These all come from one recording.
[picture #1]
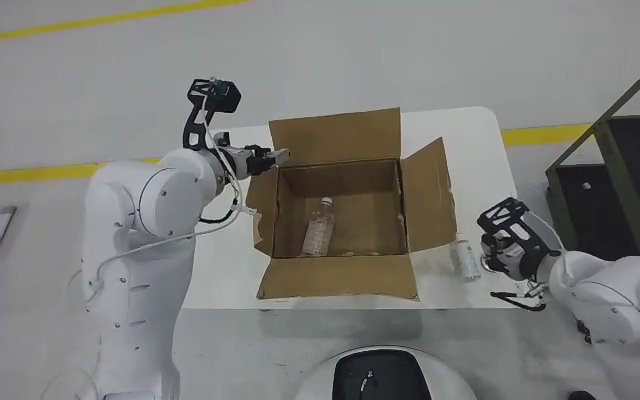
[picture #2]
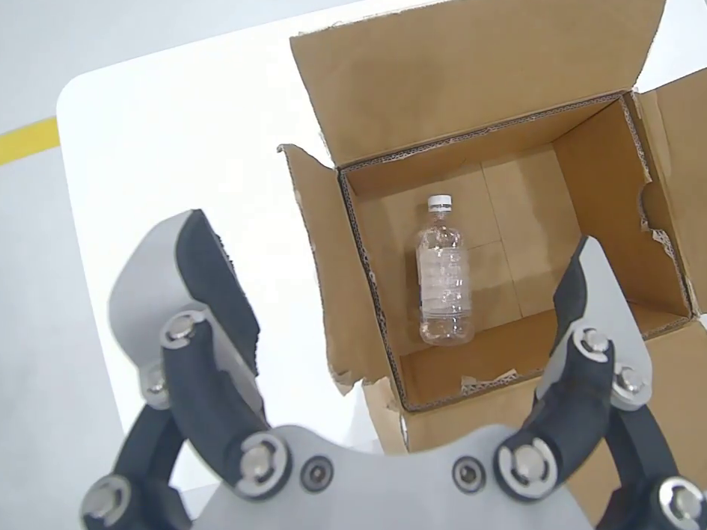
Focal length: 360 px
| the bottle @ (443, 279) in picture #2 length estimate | 18.4 cm. |
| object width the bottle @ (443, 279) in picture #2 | 6.3 cm. |
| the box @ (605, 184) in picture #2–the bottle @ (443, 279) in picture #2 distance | 22.4 cm. |
